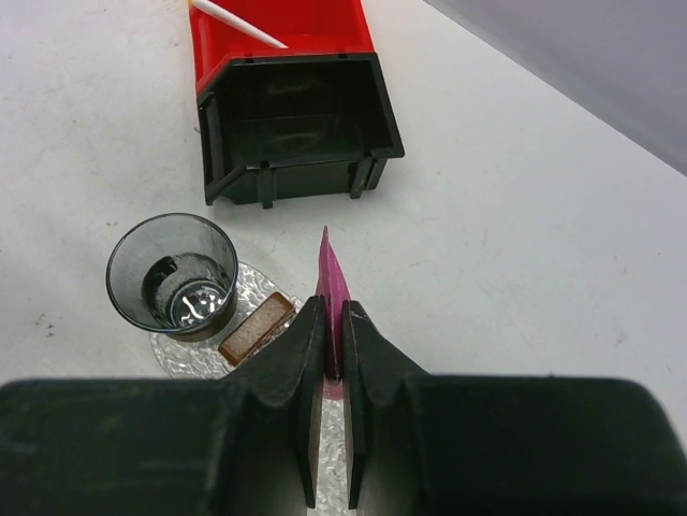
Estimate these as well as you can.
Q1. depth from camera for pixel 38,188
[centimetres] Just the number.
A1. 40.0

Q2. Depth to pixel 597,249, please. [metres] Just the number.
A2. 0.456

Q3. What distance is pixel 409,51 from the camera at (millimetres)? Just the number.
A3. 527

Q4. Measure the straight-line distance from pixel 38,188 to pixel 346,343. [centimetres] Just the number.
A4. 42.6

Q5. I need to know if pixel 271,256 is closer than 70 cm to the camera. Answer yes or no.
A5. yes

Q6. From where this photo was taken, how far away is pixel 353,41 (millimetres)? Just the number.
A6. 444

